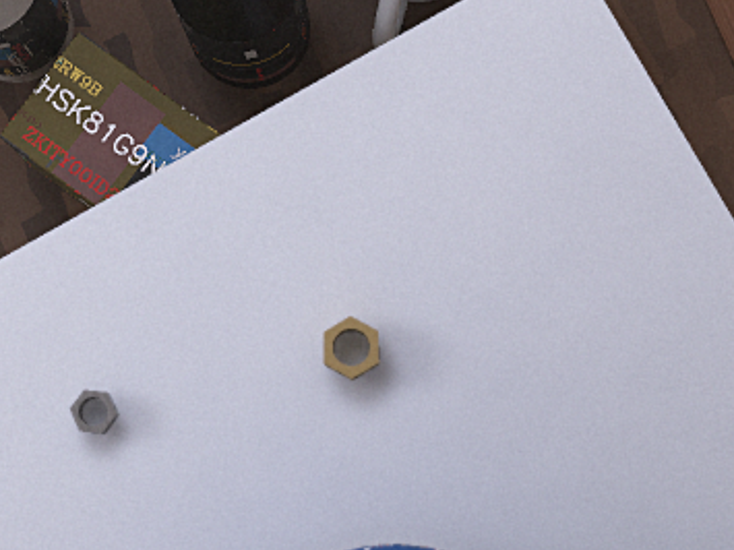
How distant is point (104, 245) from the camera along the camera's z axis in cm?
50.5

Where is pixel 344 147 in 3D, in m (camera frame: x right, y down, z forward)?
(-0.005, -0.030, 0.506)

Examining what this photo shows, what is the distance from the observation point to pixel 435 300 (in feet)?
1.645

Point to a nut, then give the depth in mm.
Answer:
(79, 412), 496 mm

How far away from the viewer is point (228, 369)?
1.642 feet

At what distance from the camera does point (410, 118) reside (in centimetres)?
50.7

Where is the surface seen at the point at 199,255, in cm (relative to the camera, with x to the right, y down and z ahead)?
(-4.0, -0.5, 50.4)

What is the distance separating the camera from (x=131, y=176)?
0.957 m

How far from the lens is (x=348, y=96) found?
50.8cm

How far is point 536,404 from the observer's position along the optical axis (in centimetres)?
49.8

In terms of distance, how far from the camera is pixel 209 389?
500 mm
